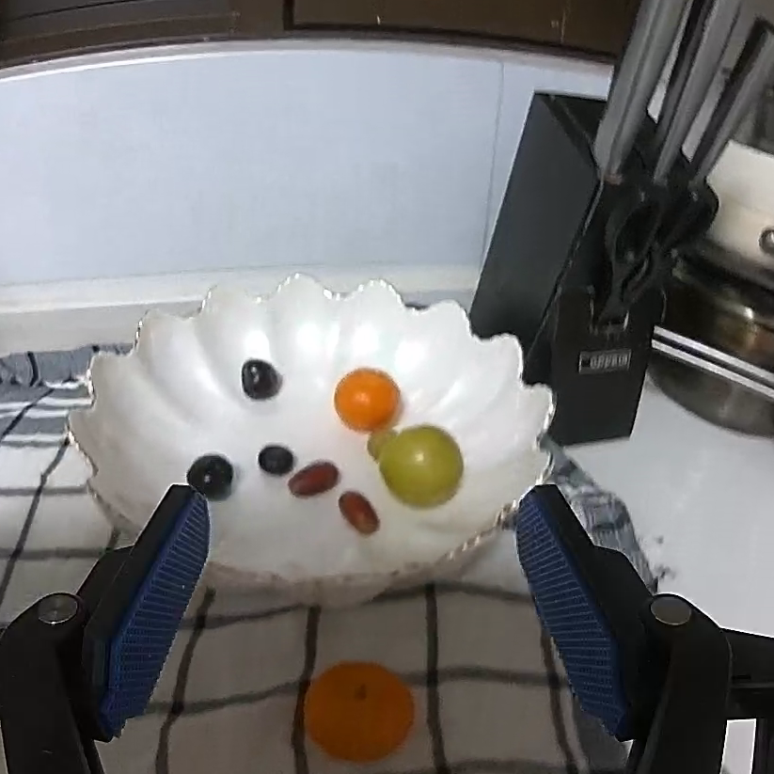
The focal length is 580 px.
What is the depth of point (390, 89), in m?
0.438
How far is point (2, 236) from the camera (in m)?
0.438
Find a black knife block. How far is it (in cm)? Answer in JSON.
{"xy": [544, 263], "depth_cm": 35.7}
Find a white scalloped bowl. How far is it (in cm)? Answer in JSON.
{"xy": [168, 403], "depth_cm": 38.6}
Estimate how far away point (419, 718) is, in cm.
22.3
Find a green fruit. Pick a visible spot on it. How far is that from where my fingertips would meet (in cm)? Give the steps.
Where the fingertips would meet: pixel (368, 496), depth ≈ 12.9 cm
Green fruit: pixel (419, 463), depth ≈ 31.5 cm
Forward = object depth - fingertip depth = 31.5 - 12.9 = 18.6 cm
Right of the fingertips ≈ 3.0 cm
Down from the fingertips ≈ 3.3 cm
Distance = sqrt(forward^2 + right^2 + down^2) = sqrt(18.6^2 + 3.0^2 + 3.3^2) = 19.1 cm
